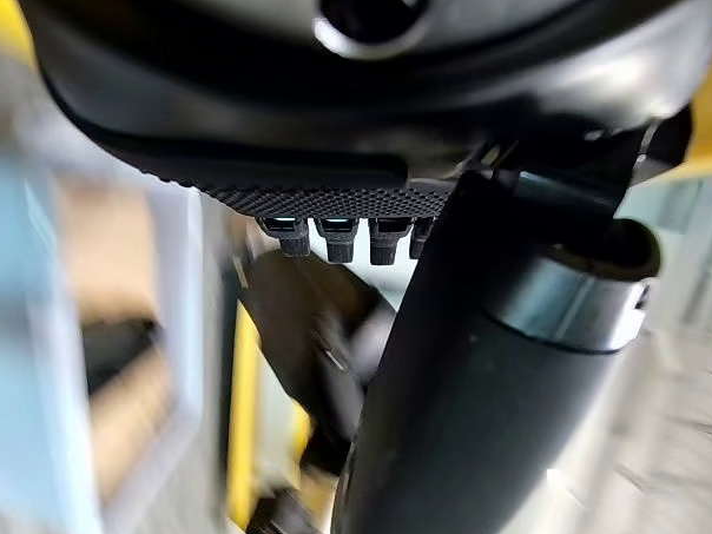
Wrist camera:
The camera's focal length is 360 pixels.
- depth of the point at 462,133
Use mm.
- 49 mm.
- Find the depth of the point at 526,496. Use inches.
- 2.8 in.
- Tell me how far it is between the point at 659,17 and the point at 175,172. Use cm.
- 6.7 cm.
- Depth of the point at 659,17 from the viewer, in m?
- 0.034 m.
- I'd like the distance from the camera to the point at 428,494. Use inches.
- 2.8 in.
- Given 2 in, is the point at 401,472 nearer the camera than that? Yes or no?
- No.
